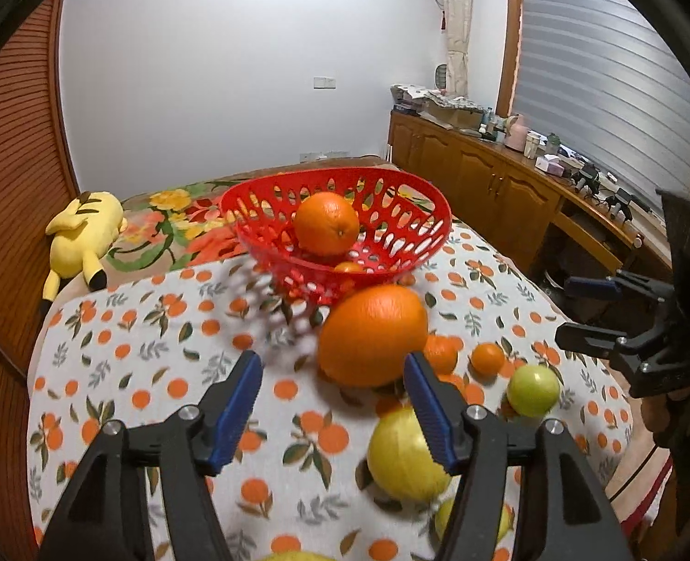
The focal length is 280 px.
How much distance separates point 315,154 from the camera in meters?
2.060

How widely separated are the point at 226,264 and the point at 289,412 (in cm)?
21.4

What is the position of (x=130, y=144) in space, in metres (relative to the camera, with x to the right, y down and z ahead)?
(-1.461, -0.942, 1.362)

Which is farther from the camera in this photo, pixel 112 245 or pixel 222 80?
pixel 222 80

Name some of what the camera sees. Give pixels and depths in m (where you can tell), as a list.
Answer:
- wooden cabinet (497, 189): 1.353 m
- big orange (374, 336): 0.192 m
- red perforated basket (396, 252)
- yellow plush toy (83, 230)
- green apple (533, 390): 0.192 m

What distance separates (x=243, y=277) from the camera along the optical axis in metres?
0.327

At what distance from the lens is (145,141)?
1.407 meters

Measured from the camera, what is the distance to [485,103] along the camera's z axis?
1588 millimetres

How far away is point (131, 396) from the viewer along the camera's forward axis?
18.9 centimetres

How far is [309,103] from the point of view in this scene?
176.3cm

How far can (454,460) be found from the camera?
6.2 cm

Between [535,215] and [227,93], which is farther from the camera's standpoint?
[227,93]

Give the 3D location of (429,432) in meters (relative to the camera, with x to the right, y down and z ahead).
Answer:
(0.029, 0.052, 0.084)

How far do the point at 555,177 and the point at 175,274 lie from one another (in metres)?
1.604

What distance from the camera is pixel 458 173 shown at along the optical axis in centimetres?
159.2

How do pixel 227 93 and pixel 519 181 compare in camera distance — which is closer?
pixel 519 181

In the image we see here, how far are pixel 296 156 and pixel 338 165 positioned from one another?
2.674ft

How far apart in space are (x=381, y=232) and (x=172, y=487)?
41.3 cm
